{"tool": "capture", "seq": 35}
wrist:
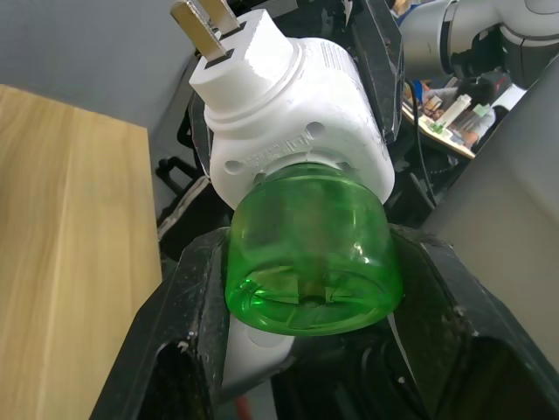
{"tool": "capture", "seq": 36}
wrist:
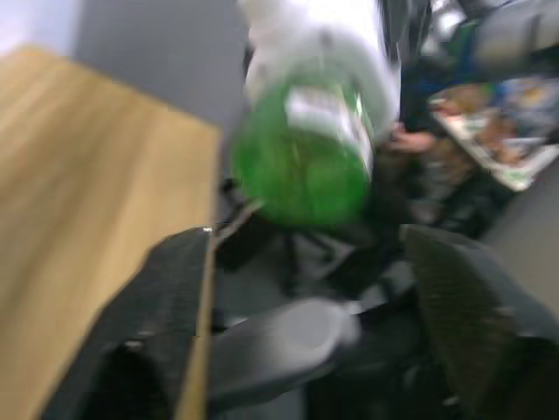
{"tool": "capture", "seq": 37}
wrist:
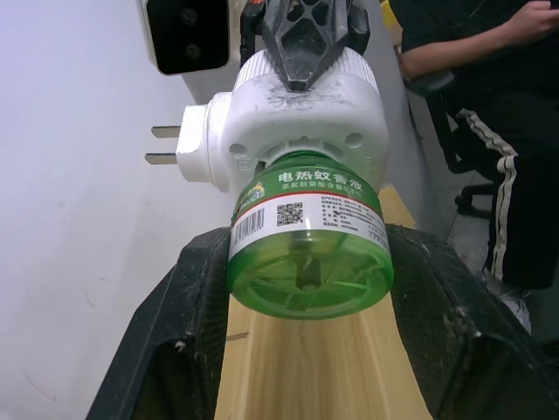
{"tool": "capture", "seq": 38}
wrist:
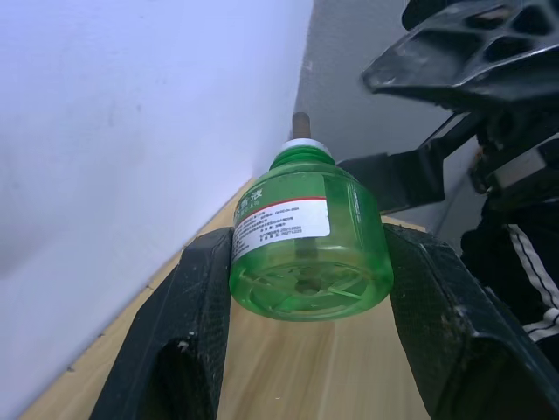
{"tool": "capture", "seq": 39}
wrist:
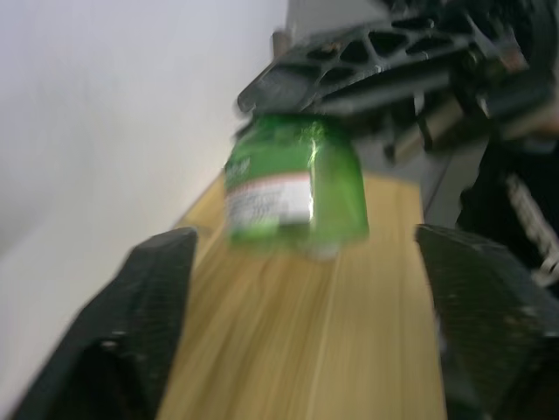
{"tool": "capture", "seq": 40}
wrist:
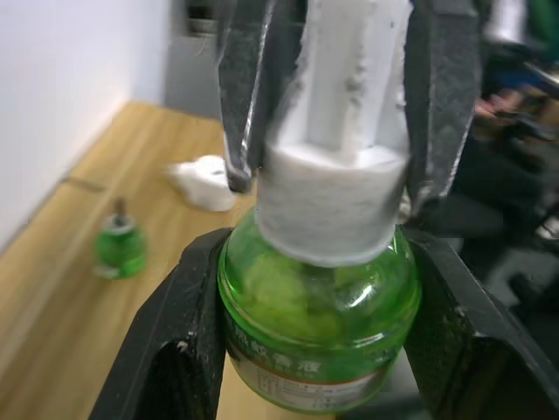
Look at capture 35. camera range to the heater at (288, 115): 8.6 cm.
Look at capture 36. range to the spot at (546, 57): 28.5 cm.
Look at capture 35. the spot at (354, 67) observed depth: 10.4 cm.
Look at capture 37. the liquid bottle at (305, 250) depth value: 7.4 cm.
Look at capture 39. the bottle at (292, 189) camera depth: 8.9 cm.
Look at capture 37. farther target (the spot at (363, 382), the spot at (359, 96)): The spot at (363, 382).
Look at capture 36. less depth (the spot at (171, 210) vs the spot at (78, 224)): The spot at (78, 224).
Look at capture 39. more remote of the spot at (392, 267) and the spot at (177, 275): The spot at (392, 267).
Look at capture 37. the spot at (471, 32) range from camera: 89.4 cm.
